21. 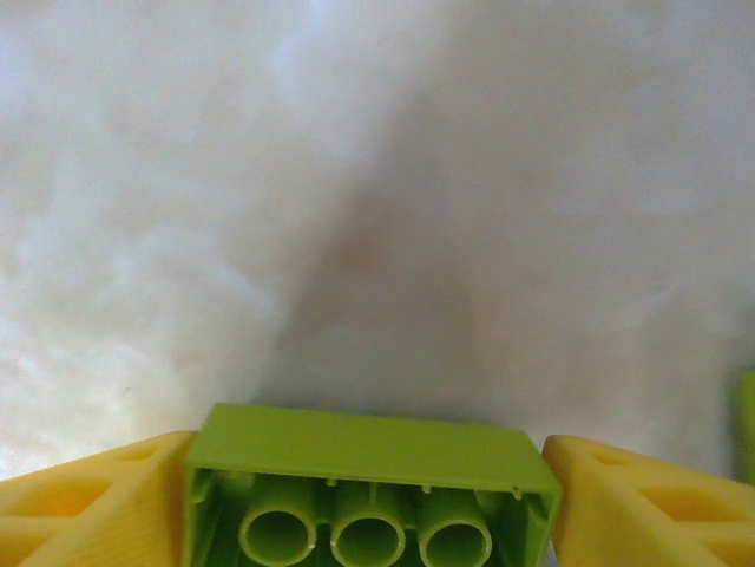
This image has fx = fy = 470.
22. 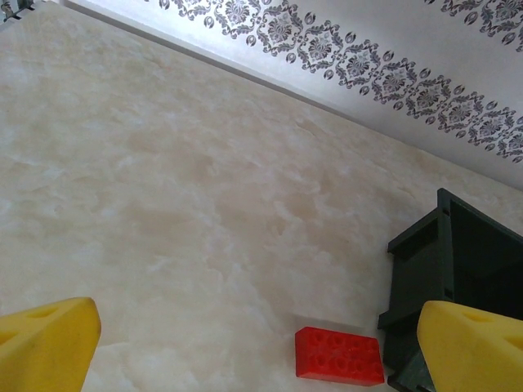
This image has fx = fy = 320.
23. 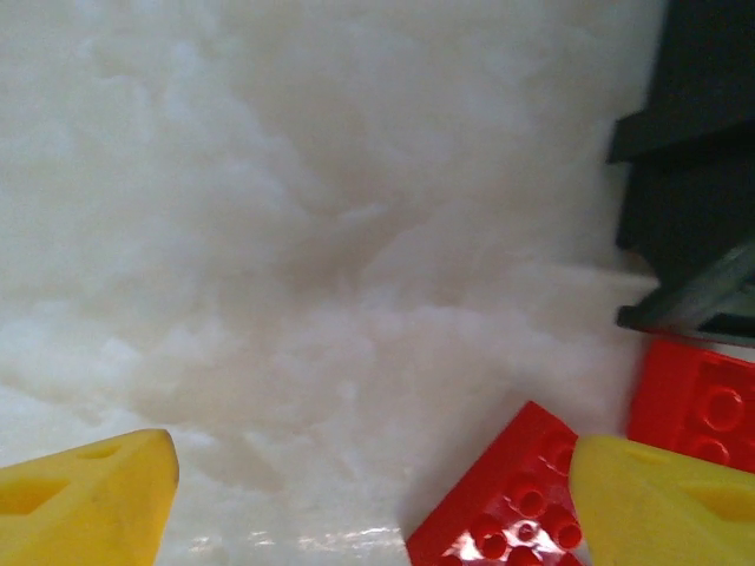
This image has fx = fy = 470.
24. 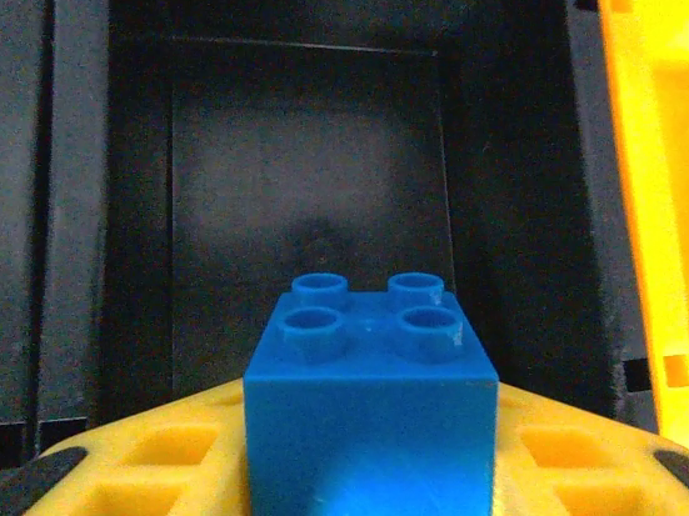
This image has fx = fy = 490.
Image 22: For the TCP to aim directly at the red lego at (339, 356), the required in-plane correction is 2.3 inches right and 5.3 inches down.
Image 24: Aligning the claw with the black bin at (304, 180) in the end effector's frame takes 0.9 inches left and 0.3 inches up.
